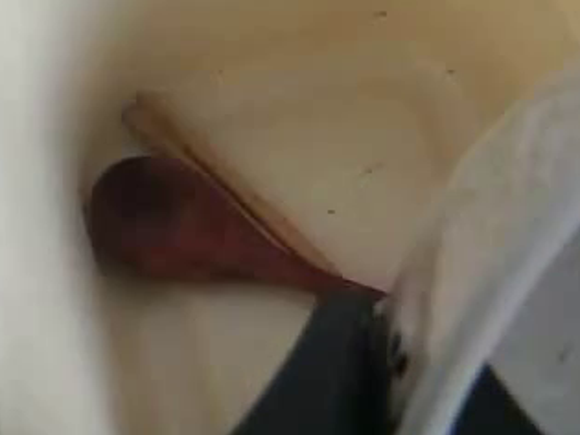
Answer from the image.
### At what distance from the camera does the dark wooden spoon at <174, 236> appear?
~12.6 in.

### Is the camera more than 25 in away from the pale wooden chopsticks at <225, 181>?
No.

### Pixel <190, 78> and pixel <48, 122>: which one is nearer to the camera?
Pixel <48, 122>.

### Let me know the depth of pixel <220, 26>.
~13.2 in.

